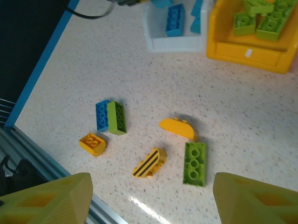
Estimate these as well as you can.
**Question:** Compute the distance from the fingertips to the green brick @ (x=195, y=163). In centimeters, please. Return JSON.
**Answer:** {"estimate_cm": 20.1}

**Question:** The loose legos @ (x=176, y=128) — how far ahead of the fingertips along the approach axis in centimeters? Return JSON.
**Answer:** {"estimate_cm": 18.4}

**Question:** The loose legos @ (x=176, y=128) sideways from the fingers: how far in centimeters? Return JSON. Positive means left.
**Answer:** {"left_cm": -4.1}

